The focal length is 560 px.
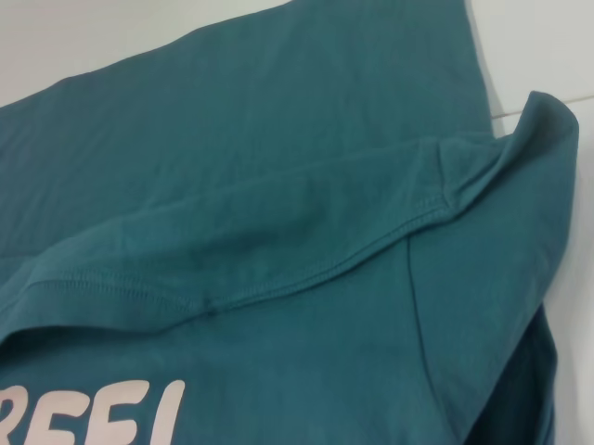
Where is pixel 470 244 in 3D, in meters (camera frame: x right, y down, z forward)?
(0.080, 0.010, 0.271)

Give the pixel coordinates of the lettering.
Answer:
(94,418)

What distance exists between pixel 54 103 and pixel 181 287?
31.3cm

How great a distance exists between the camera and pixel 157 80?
1.582 ft

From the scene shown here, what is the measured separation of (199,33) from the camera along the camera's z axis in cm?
50.2

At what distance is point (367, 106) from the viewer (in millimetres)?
360

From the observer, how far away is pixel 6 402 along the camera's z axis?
31.5 cm

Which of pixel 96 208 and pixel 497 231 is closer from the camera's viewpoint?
pixel 497 231

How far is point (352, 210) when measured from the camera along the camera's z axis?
1.027 ft

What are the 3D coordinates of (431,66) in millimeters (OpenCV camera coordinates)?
(81, -101, 358)

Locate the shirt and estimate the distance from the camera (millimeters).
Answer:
(279, 167), 360 millimeters

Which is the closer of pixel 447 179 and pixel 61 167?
pixel 447 179

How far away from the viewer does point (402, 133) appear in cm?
33.4

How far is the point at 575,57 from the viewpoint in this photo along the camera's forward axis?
31.8cm

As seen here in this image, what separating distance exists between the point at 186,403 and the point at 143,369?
0.125 feet

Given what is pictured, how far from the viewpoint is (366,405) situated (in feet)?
0.806

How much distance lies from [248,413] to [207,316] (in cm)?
6.5

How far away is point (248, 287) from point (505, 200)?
140mm

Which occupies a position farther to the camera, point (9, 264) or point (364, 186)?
point (9, 264)
